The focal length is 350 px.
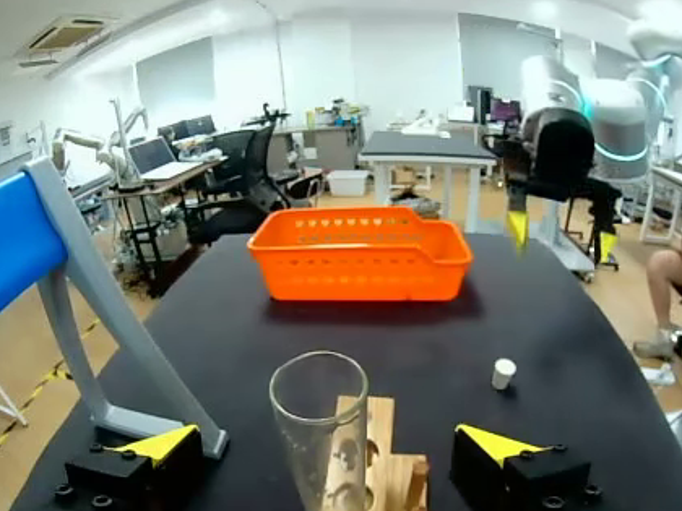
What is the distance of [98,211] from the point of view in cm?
388.0

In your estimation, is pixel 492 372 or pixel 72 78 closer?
pixel 492 372

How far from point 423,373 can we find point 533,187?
0.246m

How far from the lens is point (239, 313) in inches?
17.98

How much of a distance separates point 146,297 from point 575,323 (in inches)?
90.53

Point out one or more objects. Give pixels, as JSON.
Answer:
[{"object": "clear glass test tube", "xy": [323, 453]}]

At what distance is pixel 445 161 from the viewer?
5.322ft

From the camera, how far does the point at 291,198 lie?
202.1 cm

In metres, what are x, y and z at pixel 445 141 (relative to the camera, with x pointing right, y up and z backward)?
(0.686, 0.764, -2.122)

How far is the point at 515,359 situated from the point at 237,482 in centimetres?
31.7

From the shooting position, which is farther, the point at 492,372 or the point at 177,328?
the point at 177,328

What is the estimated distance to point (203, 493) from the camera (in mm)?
216

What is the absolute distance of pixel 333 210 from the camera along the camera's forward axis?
551 millimetres

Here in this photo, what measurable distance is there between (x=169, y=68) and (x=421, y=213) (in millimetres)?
5173

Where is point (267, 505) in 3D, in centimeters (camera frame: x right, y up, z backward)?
(-5.6, -19.2, -21.1)

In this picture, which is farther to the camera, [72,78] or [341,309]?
[72,78]

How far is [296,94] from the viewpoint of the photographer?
470.0 cm

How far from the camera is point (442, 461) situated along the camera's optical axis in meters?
0.241
